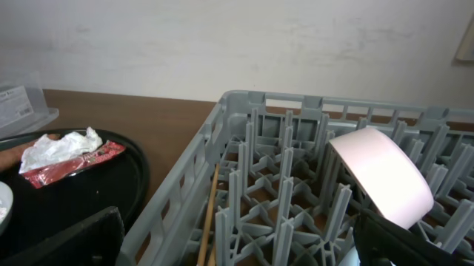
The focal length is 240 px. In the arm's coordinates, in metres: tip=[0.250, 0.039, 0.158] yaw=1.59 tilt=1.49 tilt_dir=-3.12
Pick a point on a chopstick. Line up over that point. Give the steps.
Chopstick: pixel (206, 231)
Going straight down, the gripper lands: below the image
Error right in the image ≈ -0.032 m
Error up in the image ≈ 0.114 m
Image right, in the arm's axes = (cos(yaw), sin(yaw)) = (cos(1.59), sin(1.59)) = (-0.019, 1.000)
Image up, in the arm's axes = (-sin(yaw), cos(yaw)) = (-1.000, -0.019)
Move = error right · image right + error up · image up = -0.032 · (-0.019, 1.000) + 0.114 · (-1.000, -0.019) = (-0.113, -0.034) m
New position = tip + move = (0.250, 0.039) + (-0.113, -0.034) = (0.137, 0.005) m
Distance to move = √((-0.113)² + (-0.034)²) = 0.118 m
Lined up already (within 0.02 m)? 0.118 ≥ 0.02, so no
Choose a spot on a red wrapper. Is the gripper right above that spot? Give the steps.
Red wrapper: pixel (52, 173)
Going straight down, the gripper lands: below the image
Error right in the image ≈ -0.275 m
Error up in the image ≈ 0.214 m
Image right, in the arm's axes = (cos(yaw), sin(yaw)) = (cos(1.59), sin(1.59)) = (-0.019, 1.000)
Image up, in the arm's axes = (-sin(yaw), cos(yaw)) = (-1.000, -0.019)
Move = error right · image right + error up · image up = -0.275 · (-0.019, 1.000) + 0.214 · (-1.000, -0.019) = (-0.209, -0.279) m
New position = tip + move = (0.250, 0.039) + (-0.209, -0.279) = (0.041, -0.240) m
Distance to move = √((-0.209)² + (-0.279)²) = 0.349 m
Lined up (within 0.02 m)? 0.349 ≥ 0.02, so no
